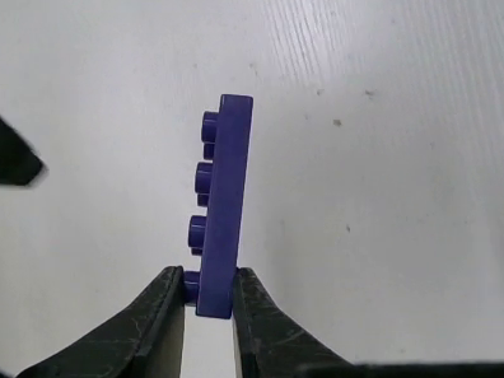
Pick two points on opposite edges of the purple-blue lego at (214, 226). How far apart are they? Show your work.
Real size ≈ 6.6 cm
Endpoints: (205, 317), (228, 94)
Apparent size = √((228 - 205)² + (317 - 94)²) = 224 px
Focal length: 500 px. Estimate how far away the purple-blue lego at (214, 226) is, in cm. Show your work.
Depth = focal length × real size / apparent size = 500 × 6.6 / 224 = 14.7 cm
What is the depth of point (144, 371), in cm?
7.7
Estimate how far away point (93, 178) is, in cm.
45.7
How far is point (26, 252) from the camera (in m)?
0.518
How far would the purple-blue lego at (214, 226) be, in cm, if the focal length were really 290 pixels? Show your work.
Depth = focal length × real size / apparent size = 290 × 6.6 / 224 = 8.5 cm
